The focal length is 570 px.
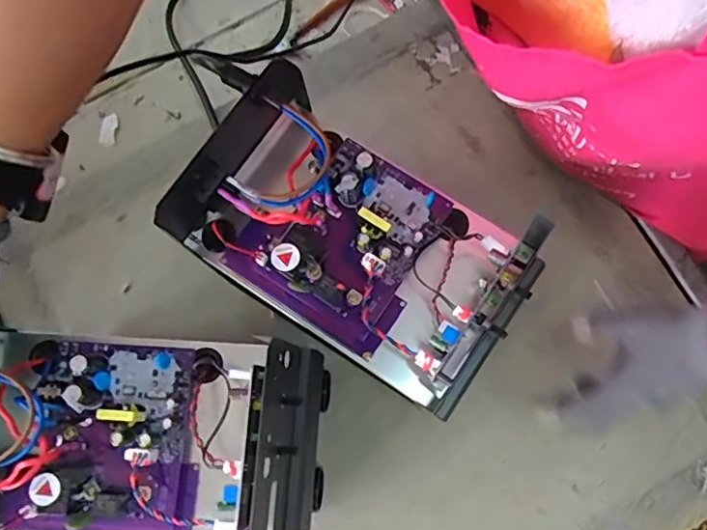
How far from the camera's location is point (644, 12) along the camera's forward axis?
262mm

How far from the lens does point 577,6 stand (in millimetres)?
296

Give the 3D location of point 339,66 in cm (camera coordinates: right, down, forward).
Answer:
(-1.4, -20.9, 61.2)

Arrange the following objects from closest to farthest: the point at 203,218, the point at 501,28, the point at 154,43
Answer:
1. the point at 501,28
2. the point at 203,218
3. the point at 154,43

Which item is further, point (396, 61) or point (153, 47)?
point (153, 47)

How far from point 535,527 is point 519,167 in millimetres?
353

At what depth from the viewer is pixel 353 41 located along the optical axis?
62.3 centimetres

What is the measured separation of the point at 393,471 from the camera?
0.527 metres

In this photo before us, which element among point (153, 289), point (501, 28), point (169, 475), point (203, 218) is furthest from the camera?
point (153, 289)

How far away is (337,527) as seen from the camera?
519 mm

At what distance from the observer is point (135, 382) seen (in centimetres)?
41.3

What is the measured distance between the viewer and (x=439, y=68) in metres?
0.617

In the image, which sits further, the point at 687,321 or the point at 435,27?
the point at 435,27

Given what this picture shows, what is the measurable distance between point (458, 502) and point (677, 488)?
20.4cm

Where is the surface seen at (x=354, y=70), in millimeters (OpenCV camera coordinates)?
(3, -206, 617)

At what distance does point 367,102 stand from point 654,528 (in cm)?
50.5

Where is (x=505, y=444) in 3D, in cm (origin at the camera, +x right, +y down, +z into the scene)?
(14.3, 16.8, 51.5)

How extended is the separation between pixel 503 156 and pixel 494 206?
0.169 feet

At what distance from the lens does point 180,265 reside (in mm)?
578

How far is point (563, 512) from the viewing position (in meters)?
0.502

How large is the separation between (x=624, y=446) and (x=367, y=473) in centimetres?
24.3

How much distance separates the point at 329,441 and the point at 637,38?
0.412m

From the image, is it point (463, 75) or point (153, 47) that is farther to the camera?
point (153, 47)
